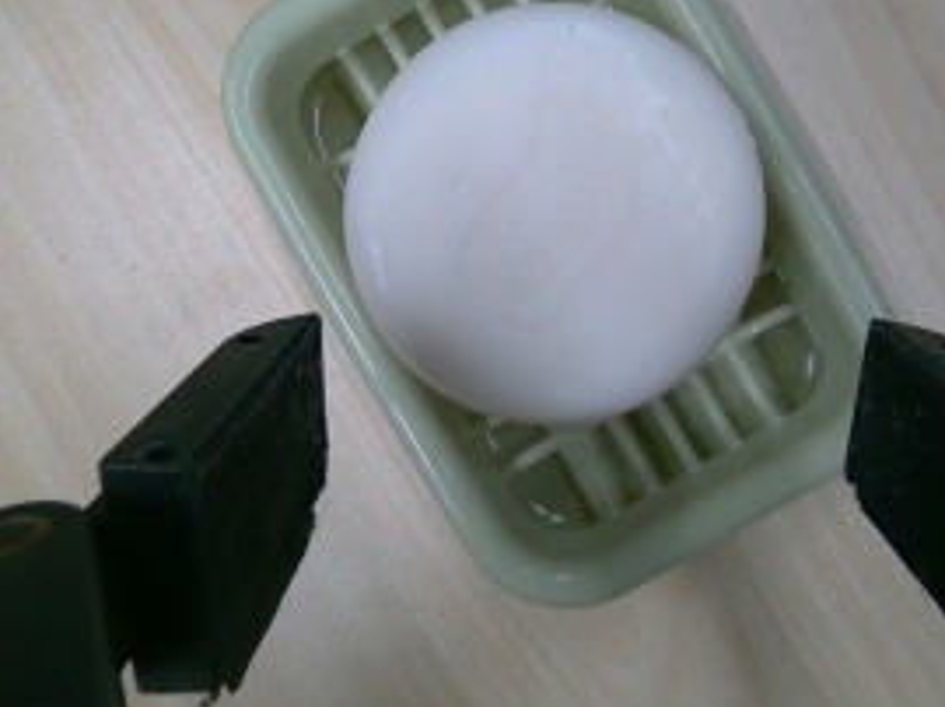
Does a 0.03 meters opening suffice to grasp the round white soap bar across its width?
no
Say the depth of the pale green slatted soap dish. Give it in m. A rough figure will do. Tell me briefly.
The pale green slatted soap dish sits about 0.16 meters away.
